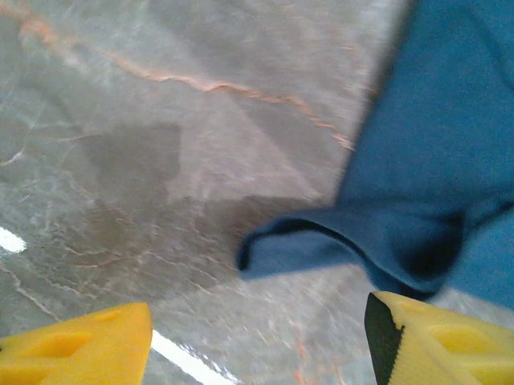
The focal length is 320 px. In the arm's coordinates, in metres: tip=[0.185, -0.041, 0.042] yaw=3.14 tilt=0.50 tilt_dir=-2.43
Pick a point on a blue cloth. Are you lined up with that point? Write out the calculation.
Blue cloth: pixel (422, 212)
Spot straight below the gripper: (223, 269)
Gap right in the picture ≈ 0.090 m
Gap up in the picture ≈ 0.017 m
Picture right, in the arm's axes = (cos(yaw), sin(yaw)) = (cos(3.14), sin(3.14)) = (-1.000, 0.002)
Picture up, in the arm's axes = (-sin(yaw), cos(yaw)) = (-0.002, -1.000)
Move = gap right * picture right + gap up * picture up = 0.090 * (-1.000, 0.002) + 0.017 * (-0.002, -1.000) = (-0.090, -0.017) m
Goal = tip + move = (0.185, -0.041) + (-0.090, -0.017) = (0.095, -0.058) m
Distance to move = sqrt((-0.090)^2 + (-0.017)^2) = 0.092 m
Lined up (within 0.02 m)? 0.092 >= 0.02, so no
